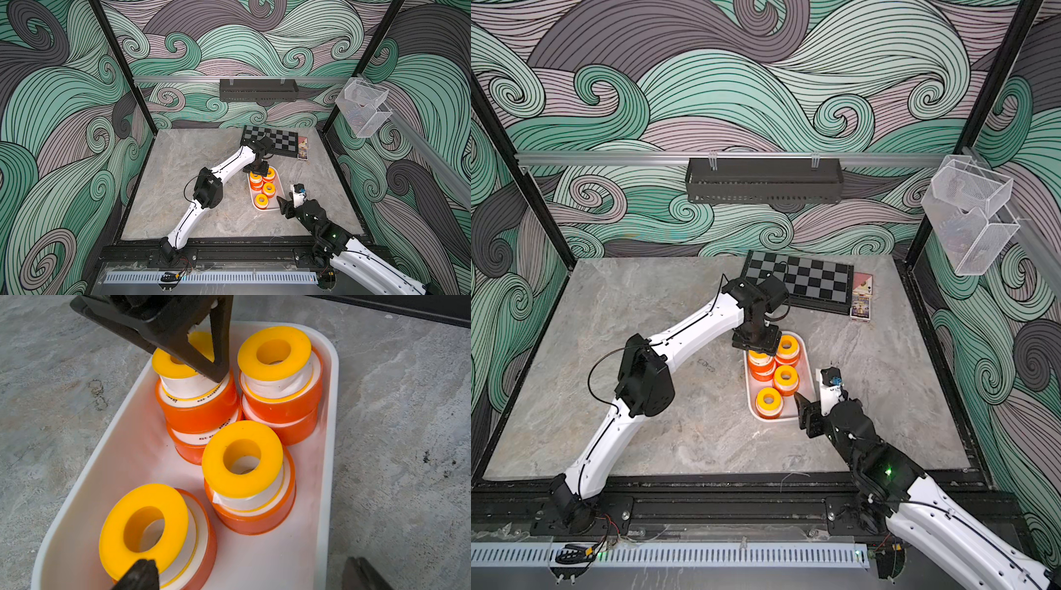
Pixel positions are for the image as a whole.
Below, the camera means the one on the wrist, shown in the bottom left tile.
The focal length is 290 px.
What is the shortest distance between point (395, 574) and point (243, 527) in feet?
0.342

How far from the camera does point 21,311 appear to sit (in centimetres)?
47.7

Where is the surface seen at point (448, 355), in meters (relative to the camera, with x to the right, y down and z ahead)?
(0.221, -0.084, 0.283)

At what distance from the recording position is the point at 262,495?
19.1 centimetres

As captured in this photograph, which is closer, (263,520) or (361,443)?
(263,520)

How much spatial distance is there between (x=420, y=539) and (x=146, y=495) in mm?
190

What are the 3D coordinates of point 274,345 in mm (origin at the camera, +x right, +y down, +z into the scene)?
(32, -74, 228)

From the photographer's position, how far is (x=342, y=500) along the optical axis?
22.6 centimetres

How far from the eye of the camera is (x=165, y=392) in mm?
237

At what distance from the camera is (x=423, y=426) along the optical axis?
0.810 feet

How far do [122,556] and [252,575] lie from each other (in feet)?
0.283

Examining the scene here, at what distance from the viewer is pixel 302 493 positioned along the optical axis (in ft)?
0.758

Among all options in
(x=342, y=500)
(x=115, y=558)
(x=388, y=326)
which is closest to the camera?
(x=115, y=558)

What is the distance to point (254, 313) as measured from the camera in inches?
14.62

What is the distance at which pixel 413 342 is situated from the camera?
0.300 metres

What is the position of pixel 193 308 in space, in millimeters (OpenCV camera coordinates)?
(-25, -74, 164)

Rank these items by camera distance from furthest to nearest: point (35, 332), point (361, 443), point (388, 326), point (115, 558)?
point (35, 332)
point (388, 326)
point (361, 443)
point (115, 558)

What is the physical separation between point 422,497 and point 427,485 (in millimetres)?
10

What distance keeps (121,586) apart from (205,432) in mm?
165

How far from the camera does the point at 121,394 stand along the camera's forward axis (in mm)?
330

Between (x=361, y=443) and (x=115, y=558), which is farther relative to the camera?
(x=361, y=443)

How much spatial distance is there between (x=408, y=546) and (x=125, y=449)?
21.6 cm
